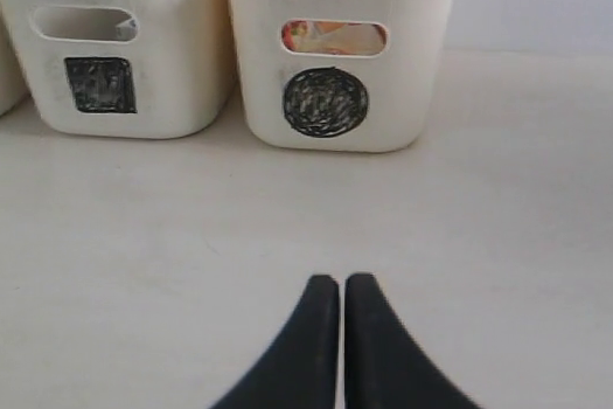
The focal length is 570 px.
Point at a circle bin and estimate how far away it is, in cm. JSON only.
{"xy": [325, 101], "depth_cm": 45.8}
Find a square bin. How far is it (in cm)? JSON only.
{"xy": [100, 84], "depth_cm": 46.5}
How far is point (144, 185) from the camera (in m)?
0.449
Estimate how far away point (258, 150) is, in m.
0.494
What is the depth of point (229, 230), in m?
0.407
